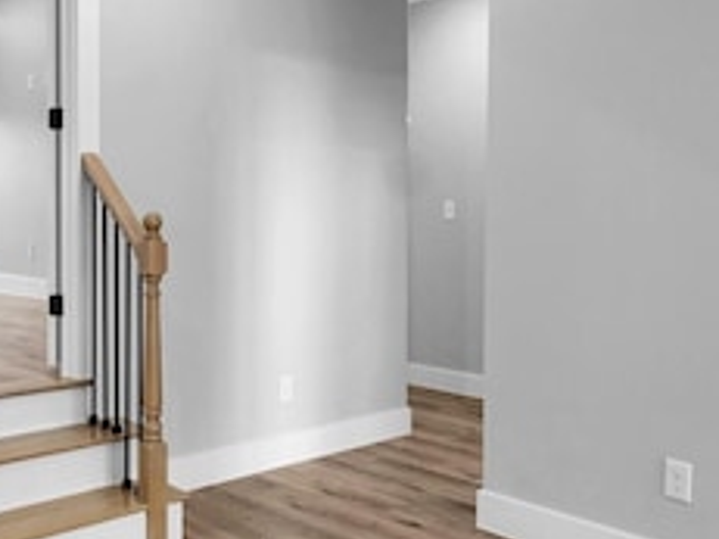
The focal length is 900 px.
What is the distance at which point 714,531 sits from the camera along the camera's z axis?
9.25 ft

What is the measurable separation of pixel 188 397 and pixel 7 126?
4.54 meters

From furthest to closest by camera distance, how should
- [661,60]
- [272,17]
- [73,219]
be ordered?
[272,17]
[73,219]
[661,60]

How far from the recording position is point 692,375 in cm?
288

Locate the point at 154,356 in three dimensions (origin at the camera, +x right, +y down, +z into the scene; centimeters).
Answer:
(-74, 31, 314)

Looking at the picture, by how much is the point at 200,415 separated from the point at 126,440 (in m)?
0.61

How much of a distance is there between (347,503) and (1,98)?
518cm

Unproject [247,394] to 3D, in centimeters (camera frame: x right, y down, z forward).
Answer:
(-52, 57, 407)

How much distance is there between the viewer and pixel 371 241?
4690 mm

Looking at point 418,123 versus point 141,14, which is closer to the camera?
point 141,14

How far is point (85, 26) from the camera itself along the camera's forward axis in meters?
3.46

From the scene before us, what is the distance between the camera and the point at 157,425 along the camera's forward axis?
3123 millimetres

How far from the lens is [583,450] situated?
3.15 meters

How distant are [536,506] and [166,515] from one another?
132 centimetres

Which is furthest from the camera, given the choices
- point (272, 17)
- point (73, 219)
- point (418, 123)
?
point (418, 123)

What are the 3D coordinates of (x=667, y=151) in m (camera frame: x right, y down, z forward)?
(0.94, -0.36, 2.94)

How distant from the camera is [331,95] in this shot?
4.45 m

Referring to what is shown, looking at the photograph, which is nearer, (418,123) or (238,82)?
(238,82)

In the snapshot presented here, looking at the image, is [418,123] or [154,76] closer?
[154,76]

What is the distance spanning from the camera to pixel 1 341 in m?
4.91

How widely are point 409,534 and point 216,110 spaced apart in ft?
6.39

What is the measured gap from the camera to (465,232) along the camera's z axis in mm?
6043

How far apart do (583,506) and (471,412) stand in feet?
7.57
